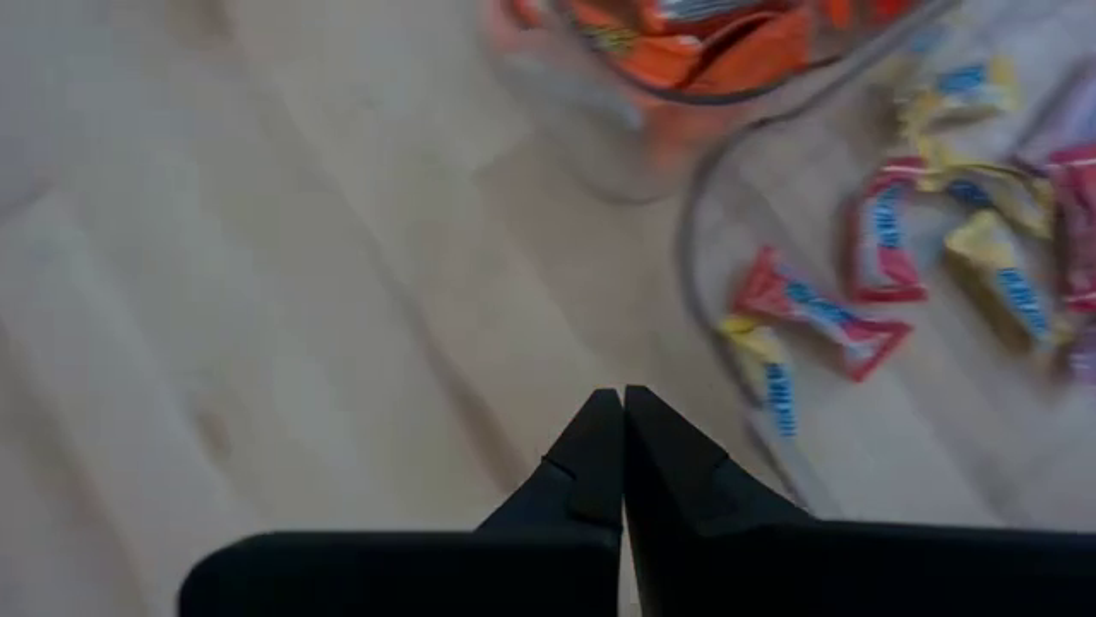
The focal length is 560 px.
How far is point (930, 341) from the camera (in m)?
0.216
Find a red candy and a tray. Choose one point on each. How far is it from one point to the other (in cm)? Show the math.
Red candy: pixel (884, 280), depth ≈ 21.6 cm
Tray: pixel (995, 413), depth ≈ 21.3 cm
Gap in the image plane ≈ 6.7 cm
Depth gap = 21.6 - 21.3 = 0.3 cm
Distance = √(gap in the image plane² + depth gap²) = √(6.7² + 0.3²) = 6.7 cm
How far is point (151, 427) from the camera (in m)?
0.208
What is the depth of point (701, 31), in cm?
19.8
